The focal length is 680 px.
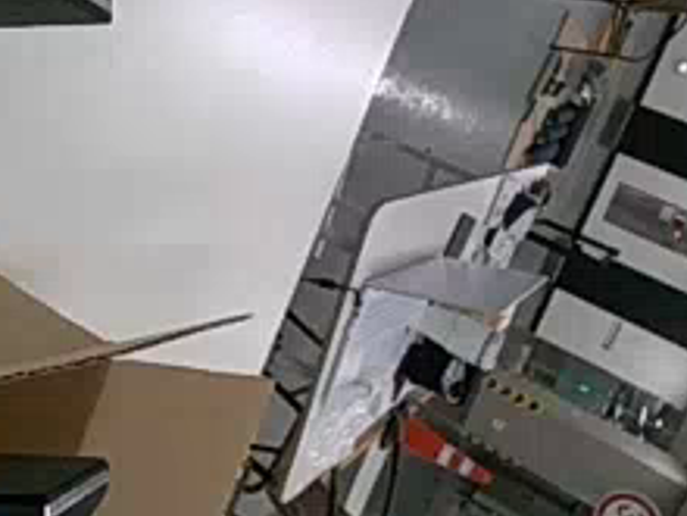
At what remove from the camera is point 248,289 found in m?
0.576

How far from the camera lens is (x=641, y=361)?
31.825ft

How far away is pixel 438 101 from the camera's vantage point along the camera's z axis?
10.060ft

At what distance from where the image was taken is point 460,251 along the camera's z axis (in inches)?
62.30

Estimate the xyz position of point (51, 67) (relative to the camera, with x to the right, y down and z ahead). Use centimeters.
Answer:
(-13.8, -9.2, 33.8)

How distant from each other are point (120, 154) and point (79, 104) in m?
0.042

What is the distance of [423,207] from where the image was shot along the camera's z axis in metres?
1.218

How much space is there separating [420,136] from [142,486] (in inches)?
113.52

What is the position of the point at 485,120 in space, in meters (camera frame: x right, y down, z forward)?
(0.811, -0.782, 3.755)

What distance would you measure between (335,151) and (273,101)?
115 mm

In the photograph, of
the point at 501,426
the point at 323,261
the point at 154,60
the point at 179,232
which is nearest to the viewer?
the point at 154,60

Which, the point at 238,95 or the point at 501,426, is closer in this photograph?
the point at 238,95

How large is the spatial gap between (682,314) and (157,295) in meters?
10.262

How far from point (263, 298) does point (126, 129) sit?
24.5cm

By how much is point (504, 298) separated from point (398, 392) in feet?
1.794

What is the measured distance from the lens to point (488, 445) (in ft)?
26.880

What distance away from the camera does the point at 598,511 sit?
456.3 centimetres

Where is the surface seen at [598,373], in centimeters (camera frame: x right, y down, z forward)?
(391.8, 178.0, 1004.4)

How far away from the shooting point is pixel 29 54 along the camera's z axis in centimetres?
32.5

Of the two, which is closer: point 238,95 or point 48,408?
point 48,408

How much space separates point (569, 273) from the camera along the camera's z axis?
10.135m

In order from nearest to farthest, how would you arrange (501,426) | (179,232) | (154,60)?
1. (154,60)
2. (179,232)
3. (501,426)

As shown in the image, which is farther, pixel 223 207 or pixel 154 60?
pixel 223 207
